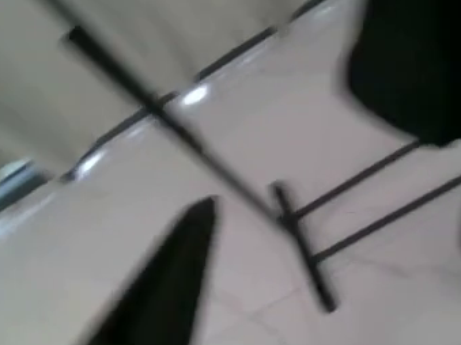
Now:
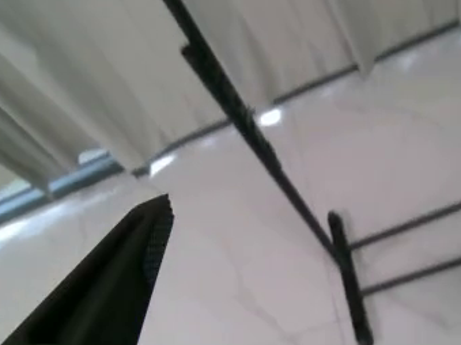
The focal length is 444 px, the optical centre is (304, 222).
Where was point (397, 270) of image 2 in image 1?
[347, 230]
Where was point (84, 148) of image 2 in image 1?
[3, 163]
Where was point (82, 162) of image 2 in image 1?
[2, 178]
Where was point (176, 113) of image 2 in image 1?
[94, 108]
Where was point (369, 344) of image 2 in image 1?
[332, 307]
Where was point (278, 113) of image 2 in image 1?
[202, 89]
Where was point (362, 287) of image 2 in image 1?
[314, 253]
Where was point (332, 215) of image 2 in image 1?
[276, 185]
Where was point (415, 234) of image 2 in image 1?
[359, 190]
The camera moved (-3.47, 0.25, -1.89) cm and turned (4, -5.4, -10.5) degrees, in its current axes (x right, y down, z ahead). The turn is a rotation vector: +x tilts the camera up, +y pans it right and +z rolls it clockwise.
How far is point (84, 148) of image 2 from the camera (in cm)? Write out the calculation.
In image 1: (3, 163)
Lens distortion: small
With the camera's turn undone = (3, 163) rotated by (-4, 5.4, 10.5) degrees = (75, 150)
Disparity in x = 75 − 84 = -9 px, too small to triangulate
Depth by eye ≈ 164.4 cm
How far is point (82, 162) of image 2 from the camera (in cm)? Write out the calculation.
In image 1: (2, 178)
Lens distortion: too large to triangulate
Depth by eye ≈ 169.4 cm
